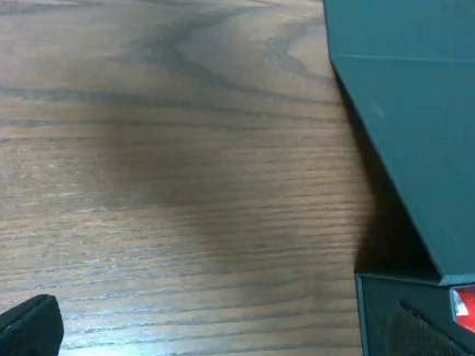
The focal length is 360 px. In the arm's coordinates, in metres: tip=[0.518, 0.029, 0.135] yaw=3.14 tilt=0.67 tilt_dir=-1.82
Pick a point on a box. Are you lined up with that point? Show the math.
Box: pixel (462, 106)
Where the gripper would land, going straight down: (178, 280)
Gap right in the image ≈ 0.212 m
Gap up in the image ≈ 0.131 m
Image right, in the arm's axes = (cos(yaw), sin(yaw)) = (cos(3.14), sin(3.14)) = (-1.000, 0.002)
Image up, in the arm's axes = (-sin(yaw), cos(yaw)) = (-0.002, -1.000)
Move = gap right × image right + gap up × image up = 0.212 × (-1.000, 0.002) + 0.131 × (-0.002, -1.000) = (-0.212, -0.131) m
New position = tip + move = (0.518, 0.029) + (-0.212, -0.131) = (0.306, -0.102) m
Distance to move = √((-0.212)² + (-0.131)²) = 0.249 m
Lined up (within 0.02 m)? 0.249 ≥ 0.02, so no
